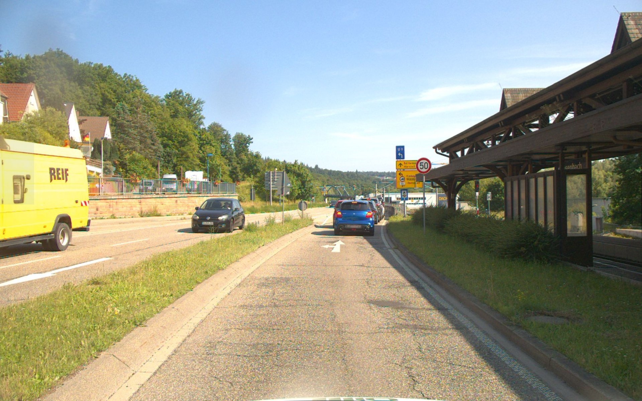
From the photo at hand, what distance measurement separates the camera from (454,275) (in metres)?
9.65

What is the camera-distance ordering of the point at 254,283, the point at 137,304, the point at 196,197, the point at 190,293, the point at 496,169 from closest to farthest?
the point at 137,304
the point at 190,293
the point at 254,283
the point at 496,169
the point at 196,197

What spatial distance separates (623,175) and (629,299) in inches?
1787

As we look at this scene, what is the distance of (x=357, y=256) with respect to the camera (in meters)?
14.1

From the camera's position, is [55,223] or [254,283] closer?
[254,283]

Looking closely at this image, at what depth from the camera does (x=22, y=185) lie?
42.4 feet

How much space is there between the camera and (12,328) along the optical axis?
5127 millimetres

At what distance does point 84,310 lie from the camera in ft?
19.5

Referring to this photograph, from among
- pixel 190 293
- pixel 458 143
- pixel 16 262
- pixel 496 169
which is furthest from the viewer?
pixel 458 143

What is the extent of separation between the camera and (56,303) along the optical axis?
253 inches

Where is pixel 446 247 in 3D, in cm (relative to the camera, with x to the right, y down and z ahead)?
(333, 132, 1491)

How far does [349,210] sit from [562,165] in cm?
934

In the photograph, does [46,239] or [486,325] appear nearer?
[486,325]

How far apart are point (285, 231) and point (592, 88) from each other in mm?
11591

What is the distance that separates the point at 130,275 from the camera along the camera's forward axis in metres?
8.34

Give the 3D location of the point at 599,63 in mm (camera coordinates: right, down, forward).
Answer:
(6292, -2948, 12457)

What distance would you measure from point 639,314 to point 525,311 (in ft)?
4.41

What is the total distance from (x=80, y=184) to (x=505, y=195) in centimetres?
1293

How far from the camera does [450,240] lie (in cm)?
1668

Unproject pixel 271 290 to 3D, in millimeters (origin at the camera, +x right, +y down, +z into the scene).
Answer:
(-884, 1433, 8694)

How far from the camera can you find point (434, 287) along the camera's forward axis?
30.1ft

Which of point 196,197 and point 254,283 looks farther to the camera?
point 196,197

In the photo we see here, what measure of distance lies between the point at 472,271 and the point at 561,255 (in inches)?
141
